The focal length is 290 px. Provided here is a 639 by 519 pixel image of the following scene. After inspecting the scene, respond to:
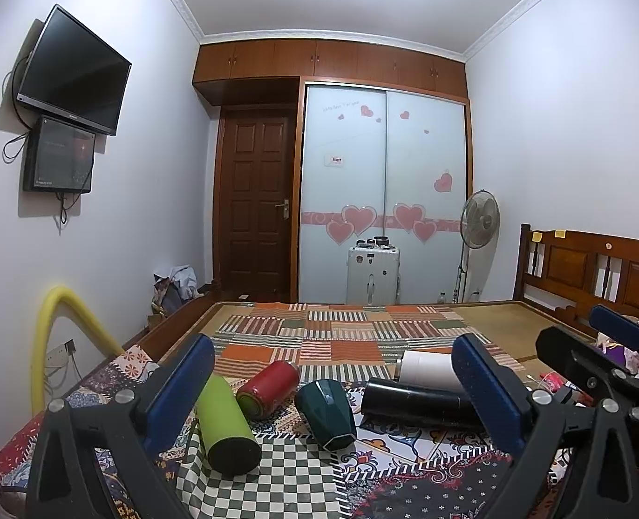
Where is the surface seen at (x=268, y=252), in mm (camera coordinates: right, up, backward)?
(-530, 67, -2945)

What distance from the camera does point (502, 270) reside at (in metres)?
1.825

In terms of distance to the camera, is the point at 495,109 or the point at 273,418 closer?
the point at 273,418

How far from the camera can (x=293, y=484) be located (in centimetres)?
25.2

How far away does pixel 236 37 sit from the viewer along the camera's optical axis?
196.9 cm

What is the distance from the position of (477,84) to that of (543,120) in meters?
1.013

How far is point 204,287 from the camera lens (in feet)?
9.168

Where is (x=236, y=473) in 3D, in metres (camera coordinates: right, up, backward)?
(-0.101, -0.250, -0.256)

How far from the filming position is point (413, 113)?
2.172 m

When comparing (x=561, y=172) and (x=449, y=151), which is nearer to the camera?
(x=561, y=172)

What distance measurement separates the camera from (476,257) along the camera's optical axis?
208.7 cm

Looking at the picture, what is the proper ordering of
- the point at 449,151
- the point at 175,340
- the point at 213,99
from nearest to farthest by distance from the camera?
the point at 175,340, the point at 449,151, the point at 213,99

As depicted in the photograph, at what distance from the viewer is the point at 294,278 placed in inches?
92.72

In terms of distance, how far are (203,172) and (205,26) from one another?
5.014 feet

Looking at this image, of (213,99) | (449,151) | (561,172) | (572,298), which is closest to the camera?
(572,298)

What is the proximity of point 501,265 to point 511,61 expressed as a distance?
160.2 cm

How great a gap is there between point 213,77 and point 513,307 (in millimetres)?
2959

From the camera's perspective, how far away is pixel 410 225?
2.322 m

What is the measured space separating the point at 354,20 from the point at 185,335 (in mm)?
2564

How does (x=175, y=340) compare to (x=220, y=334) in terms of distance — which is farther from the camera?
(x=220, y=334)

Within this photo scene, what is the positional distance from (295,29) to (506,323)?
9.102 feet

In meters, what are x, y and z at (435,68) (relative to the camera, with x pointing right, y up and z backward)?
(1.064, 1.786, -2.075)

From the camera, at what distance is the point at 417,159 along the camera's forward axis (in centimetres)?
223.9
